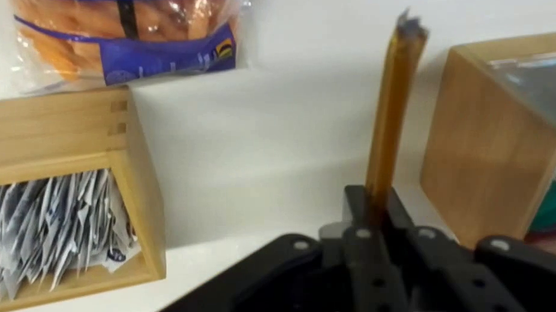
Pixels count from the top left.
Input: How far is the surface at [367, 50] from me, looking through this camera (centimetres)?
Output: 25.3 centimeters from the camera.
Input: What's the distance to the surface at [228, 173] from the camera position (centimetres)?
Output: 28.1 centimeters or so.
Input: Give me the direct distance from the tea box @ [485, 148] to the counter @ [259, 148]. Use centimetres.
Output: I get 13.0 centimeters.
